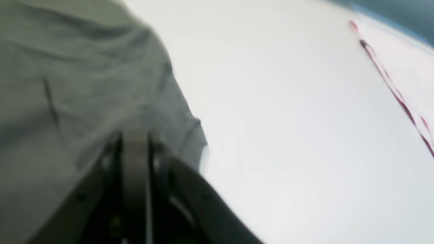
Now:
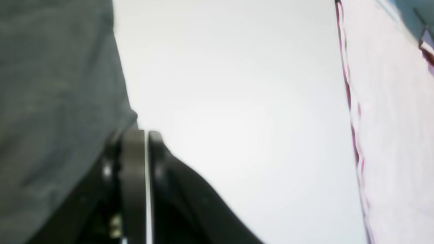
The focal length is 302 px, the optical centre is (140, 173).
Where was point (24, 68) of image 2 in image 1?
[115, 95]
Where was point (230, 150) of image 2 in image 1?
[290, 152]
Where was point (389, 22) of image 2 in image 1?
[429, 57]
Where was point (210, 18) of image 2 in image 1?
[247, 62]
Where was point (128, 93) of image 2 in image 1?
[189, 107]
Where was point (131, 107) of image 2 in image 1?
[193, 115]
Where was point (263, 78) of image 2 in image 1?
[307, 100]
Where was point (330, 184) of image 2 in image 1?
[414, 187]
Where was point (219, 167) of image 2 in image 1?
[283, 165]
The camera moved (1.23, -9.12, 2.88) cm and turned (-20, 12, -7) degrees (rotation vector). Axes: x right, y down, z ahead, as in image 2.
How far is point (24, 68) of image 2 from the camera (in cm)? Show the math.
In image 1: (115, 95)
Lens distortion: small
Without the rotation = (115, 95) rotated by (20, -12, 7) degrees = (58, -49)
Shift in y = -49 − 68 = -117 px
Pixels from centre = -49 − 173 = -222 px
Depth = (focal length × move down − pixels from centre × move ahead) / shift = (302 × (-9.12) − (-222) × 2.88) / (-117) = (-2754.24 − (-639.36)) / (-117) = -2114.88 / (-117) = 18.1 cm
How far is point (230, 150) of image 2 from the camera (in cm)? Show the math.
In image 1: (290, 152)
Lens distortion: small
Without the rotation = (290, 152) rotated by (20, -12, 7) degrees = (233, 61)
Shift in y = 61 − 150 = -89 px
Pixels from centre = 61 − 173 = -112 px
Depth = (focal length × move down − pixels from centre × move ahead) / shift = (302 × (-9.12) − (-112) × 2.88) / (-89) = (-2754.24 − (-322.56)) / (-89) = -2431.68 / (-89) = 27.3 cm
